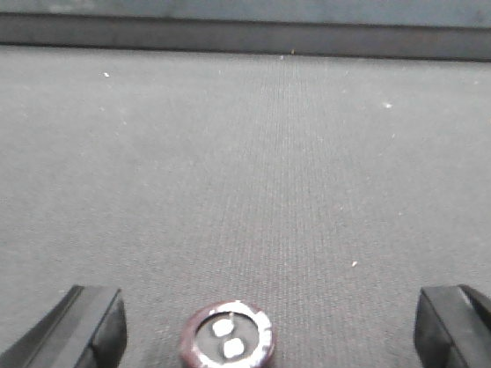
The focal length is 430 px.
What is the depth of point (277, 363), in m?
0.17
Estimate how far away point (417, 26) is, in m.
0.52
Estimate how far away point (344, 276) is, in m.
0.21
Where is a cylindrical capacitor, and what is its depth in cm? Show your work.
Location: (227, 343)
Opposite edges: (181, 361), (273, 361)
Size in pixels = 273 - 181 = 92 px
Physical size ≈ 2.5 cm
Distance = focal length * physical size / size in pixels = 430 * 2.5 / 92 = 11.7 cm
